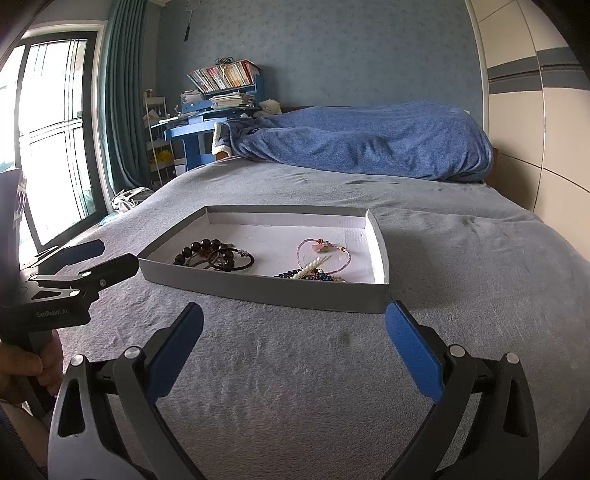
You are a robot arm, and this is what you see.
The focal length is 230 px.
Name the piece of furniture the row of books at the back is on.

A blue desk with a shelf

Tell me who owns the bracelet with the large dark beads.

The photo can't show who owns that bracelet.

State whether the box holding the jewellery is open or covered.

Open

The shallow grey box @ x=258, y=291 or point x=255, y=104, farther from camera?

point x=255, y=104

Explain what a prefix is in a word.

A prefix is a group of letters added to the start of a word to change its meaning.

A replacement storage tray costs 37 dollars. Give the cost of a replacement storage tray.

37 dollars

